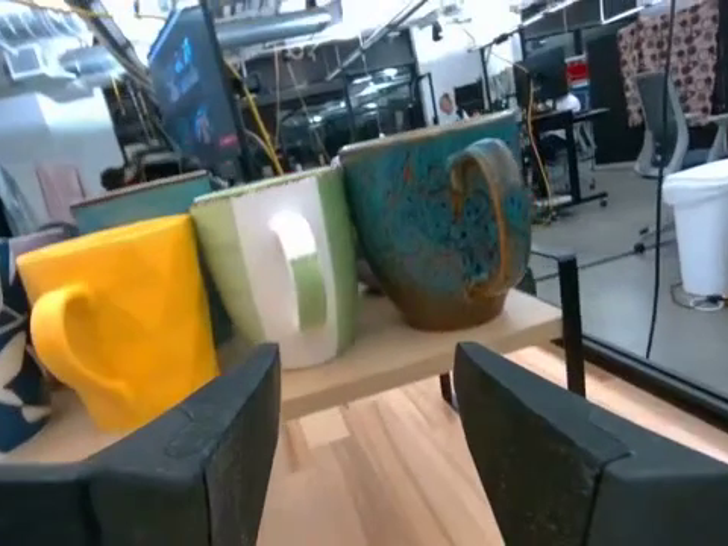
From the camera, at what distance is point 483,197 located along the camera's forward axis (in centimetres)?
24.8

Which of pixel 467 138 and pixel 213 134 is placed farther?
pixel 213 134

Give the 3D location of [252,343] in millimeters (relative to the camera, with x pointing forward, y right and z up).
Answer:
(277, -64, -40)

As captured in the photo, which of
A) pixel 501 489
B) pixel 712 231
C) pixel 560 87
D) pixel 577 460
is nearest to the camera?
pixel 577 460

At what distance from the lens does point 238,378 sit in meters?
0.083

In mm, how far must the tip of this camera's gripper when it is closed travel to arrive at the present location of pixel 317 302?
119

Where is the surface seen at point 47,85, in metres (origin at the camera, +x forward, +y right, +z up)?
(3.857, -2.629, 1.560)

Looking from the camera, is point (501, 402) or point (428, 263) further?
point (428, 263)

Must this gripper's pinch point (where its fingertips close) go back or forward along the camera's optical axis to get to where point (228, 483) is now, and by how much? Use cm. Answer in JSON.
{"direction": "back", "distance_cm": 4.5}

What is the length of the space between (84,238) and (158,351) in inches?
3.43

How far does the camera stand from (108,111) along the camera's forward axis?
13.236 feet

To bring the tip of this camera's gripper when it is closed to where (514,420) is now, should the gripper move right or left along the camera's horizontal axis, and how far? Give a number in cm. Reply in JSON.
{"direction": "right", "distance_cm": 2.2}

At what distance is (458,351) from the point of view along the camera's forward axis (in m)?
0.105

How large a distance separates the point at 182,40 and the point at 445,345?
43.18 inches

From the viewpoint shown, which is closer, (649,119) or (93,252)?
(93,252)

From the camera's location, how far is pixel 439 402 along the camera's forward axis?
493 mm

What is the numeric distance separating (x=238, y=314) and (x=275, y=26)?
489.8 cm

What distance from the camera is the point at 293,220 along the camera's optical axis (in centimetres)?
22.5

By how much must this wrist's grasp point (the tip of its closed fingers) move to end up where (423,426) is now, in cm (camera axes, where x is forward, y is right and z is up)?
(34.6, 5.2, -12.3)

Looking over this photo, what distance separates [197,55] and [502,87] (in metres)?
4.013

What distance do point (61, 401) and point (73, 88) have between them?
4.574 metres

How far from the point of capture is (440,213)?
0.246 metres

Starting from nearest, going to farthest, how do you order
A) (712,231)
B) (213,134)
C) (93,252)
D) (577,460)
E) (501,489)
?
(577,460) → (501,489) → (93,252) → (213,134) → (712,231)

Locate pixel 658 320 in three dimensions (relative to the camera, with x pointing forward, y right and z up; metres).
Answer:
(2.307, 1.329, -0.217)

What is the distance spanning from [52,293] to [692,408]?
1.462ft

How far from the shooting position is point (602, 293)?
267.3 cm

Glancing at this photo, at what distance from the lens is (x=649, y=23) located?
4407mm
